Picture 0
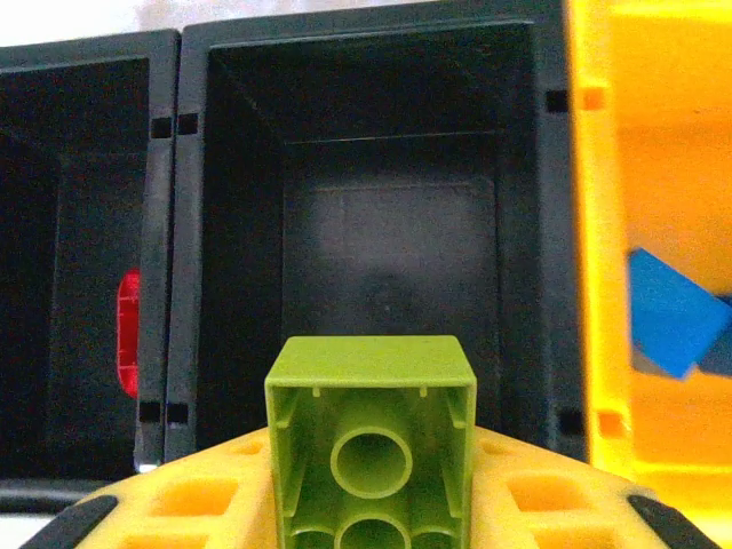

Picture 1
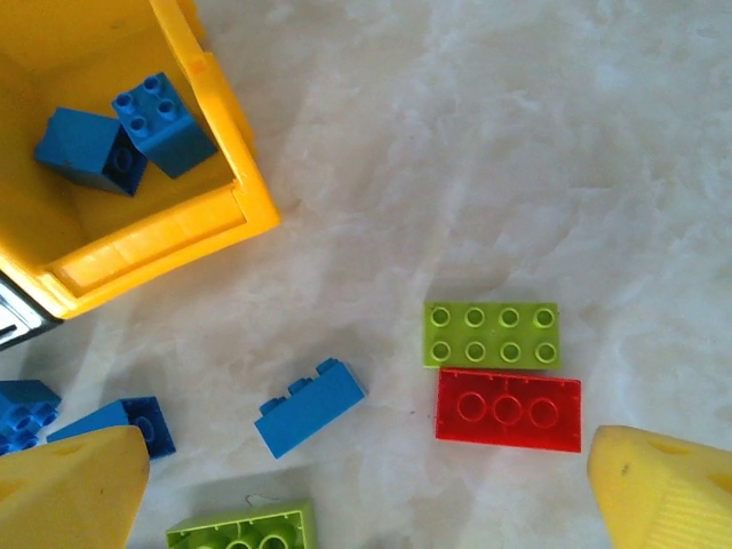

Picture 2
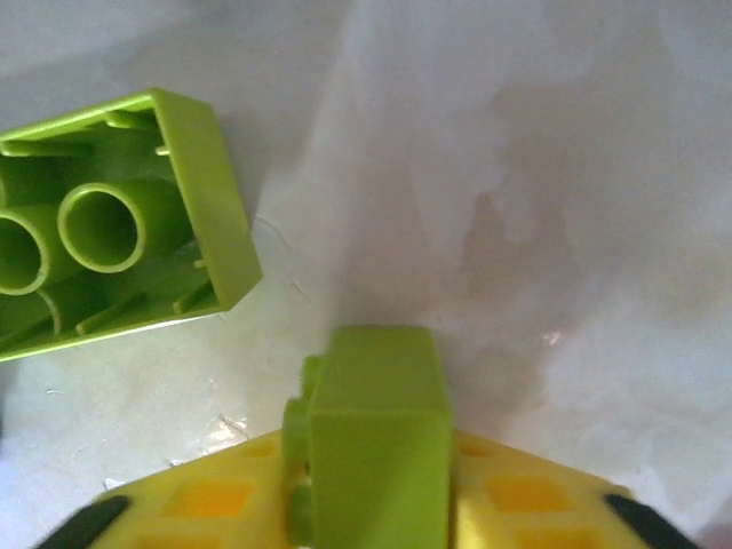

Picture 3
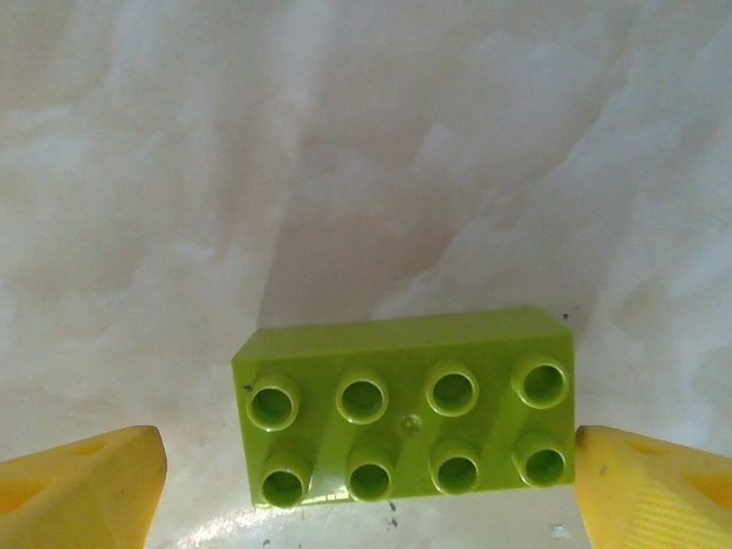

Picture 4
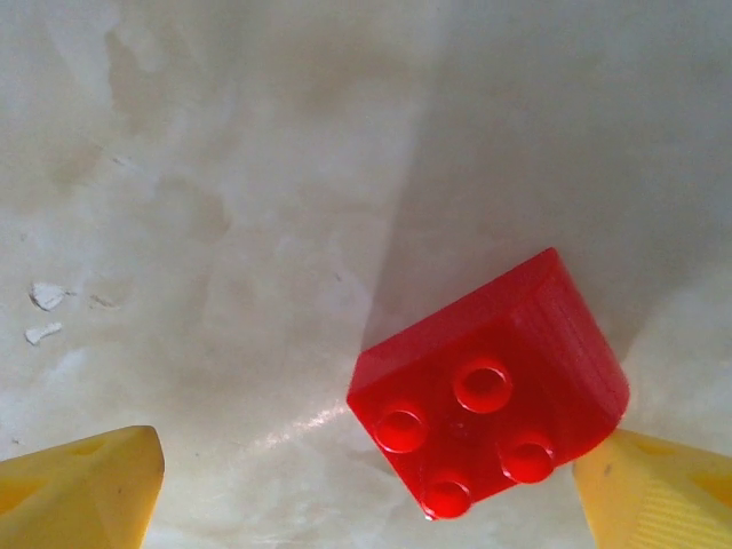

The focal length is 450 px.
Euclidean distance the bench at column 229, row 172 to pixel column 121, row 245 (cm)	3.1
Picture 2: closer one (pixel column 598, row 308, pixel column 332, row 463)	pixel column 332, row 463
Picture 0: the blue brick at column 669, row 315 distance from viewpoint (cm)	15.8
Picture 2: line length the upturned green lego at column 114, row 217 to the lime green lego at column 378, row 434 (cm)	5.4
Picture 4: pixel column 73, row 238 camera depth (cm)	10.1
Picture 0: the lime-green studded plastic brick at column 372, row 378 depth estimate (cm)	6.9
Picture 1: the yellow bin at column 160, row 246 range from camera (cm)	21.5
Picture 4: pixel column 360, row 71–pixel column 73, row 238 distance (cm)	7.4
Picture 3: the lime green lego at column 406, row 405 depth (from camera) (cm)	8.1
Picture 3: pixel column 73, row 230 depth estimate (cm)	9.7
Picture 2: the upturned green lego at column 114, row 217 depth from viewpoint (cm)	7.3
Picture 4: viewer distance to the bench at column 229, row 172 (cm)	9.3
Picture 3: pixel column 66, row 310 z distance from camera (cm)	10.0
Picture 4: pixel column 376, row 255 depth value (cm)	9.4
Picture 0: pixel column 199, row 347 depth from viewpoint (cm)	13.6
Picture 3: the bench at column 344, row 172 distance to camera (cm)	9.5
